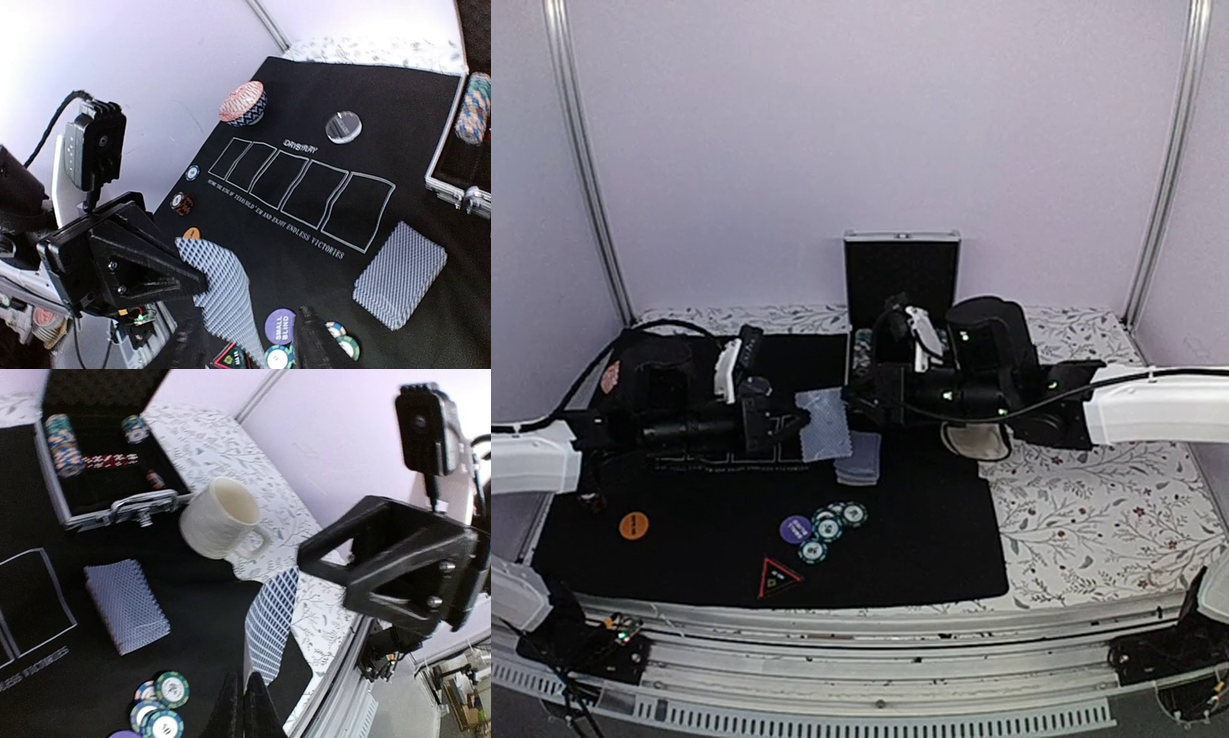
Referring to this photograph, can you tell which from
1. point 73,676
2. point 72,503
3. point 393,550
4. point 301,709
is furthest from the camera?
point 301,709

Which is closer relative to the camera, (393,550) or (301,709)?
(393,550)

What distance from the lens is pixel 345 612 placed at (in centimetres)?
55.5

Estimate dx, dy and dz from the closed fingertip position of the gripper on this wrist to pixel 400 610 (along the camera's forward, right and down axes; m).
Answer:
(0.013, 0.074, -0.023)

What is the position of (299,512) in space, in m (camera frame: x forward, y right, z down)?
(0.678, 0.149, -0.100)

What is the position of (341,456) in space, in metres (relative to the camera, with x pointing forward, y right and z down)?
(0.687, 0.284, -0.270)

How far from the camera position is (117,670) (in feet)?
0.73

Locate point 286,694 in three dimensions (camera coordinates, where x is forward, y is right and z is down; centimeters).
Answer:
(33.3, 6.2, 20.5)

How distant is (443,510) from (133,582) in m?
0.29

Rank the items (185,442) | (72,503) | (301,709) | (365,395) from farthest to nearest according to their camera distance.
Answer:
1. (365,395)
2. (185,442)
3. (301,709)
4. (72,503)

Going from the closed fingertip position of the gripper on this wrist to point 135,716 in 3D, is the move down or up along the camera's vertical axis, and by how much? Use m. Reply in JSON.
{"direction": "down", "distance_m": 0.108}

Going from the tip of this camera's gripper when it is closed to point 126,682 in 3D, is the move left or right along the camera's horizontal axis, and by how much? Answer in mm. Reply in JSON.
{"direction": "left", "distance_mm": 117}

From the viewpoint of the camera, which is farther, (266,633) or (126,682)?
(126,682)

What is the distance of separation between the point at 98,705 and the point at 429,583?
0.909 feet

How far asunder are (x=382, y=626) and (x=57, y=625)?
0.70m

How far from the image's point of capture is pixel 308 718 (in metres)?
0.33

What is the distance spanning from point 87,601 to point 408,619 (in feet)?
0.92

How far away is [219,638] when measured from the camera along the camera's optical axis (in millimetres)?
319

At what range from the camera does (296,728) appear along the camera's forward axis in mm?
308

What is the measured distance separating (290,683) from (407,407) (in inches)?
14.27

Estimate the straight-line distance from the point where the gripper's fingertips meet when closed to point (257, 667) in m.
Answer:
0.03

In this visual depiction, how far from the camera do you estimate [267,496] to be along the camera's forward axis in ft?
2.00

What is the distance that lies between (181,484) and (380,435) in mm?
559

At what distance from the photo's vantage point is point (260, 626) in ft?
0.37

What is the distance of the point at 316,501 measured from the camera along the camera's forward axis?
77.1cm

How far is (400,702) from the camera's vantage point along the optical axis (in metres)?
0.51

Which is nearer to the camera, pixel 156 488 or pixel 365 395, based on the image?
pixel 156 488
